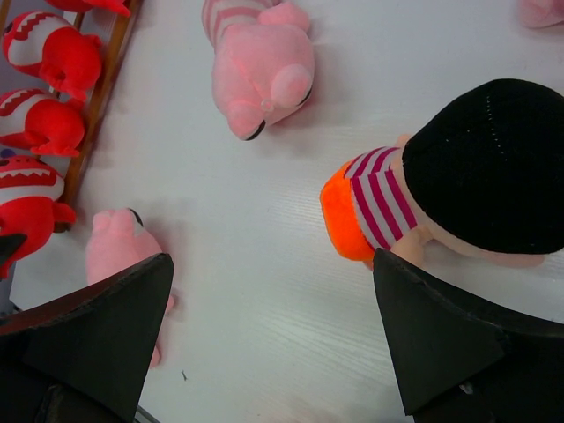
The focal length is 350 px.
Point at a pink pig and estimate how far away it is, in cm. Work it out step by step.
Location: (265, 62)
Edges: (212, 72), (314, 58)
Apparent span = √((314 - 212)² + (72 - 58)²) = 103 px
Physical span ≈ 9.6 cm
Depth = focal length × physical span / apparent span = 350 × 9.6 / 103 = 32.6 cm
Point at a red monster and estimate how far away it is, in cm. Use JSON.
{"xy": [44, 46], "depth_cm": 53.4}
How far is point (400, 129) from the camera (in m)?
0.30
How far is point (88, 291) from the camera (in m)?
0.10
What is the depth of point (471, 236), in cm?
19.7
